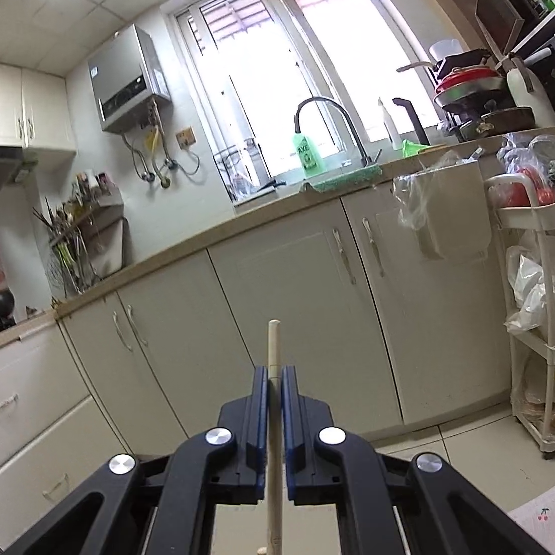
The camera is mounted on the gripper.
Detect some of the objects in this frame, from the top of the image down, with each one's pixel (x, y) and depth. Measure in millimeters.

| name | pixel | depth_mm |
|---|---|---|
| silver water heater | [126, 74] | 1067 |
| green soap bottle | [312, 164] | 1216 |

